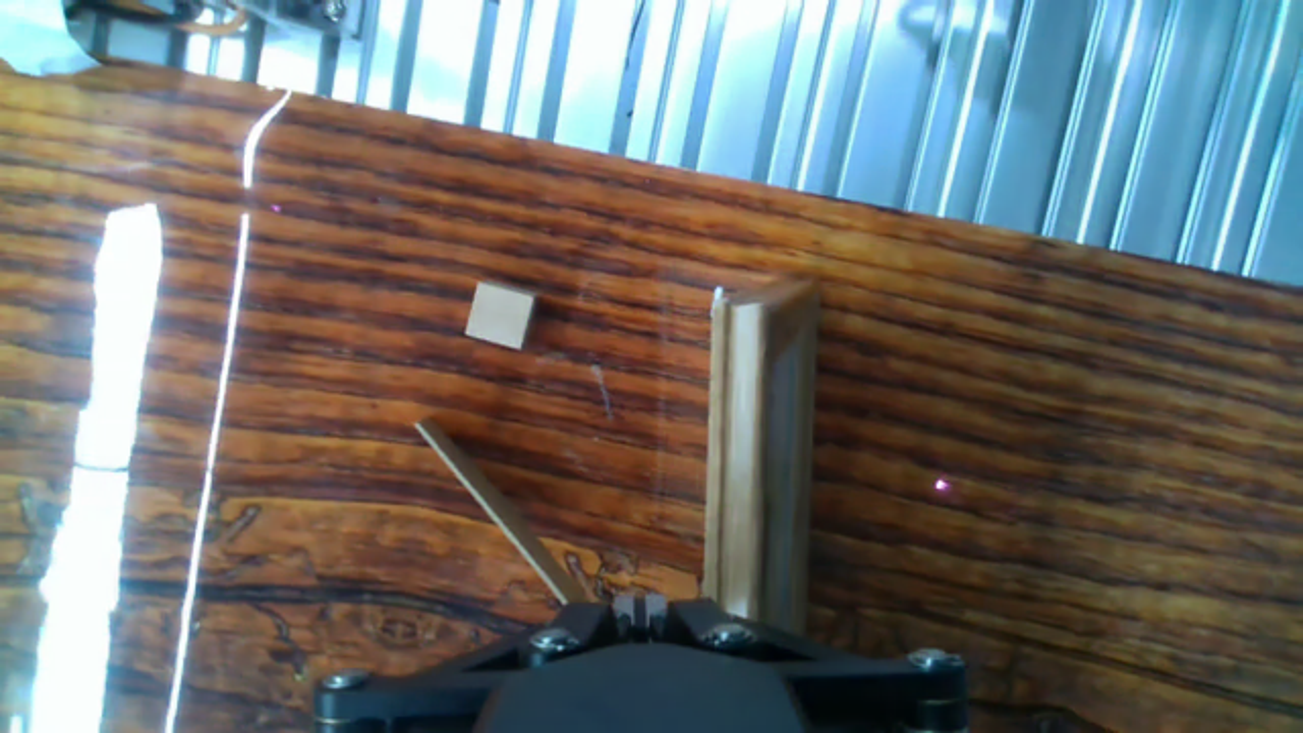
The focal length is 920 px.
A gripper closing on the tiny light-tan cube at [503, 304] needs an opening of about 3 centimetres.
The camera is separated from the tiny light-tan cube at [503, 304] by 48 centimetres.
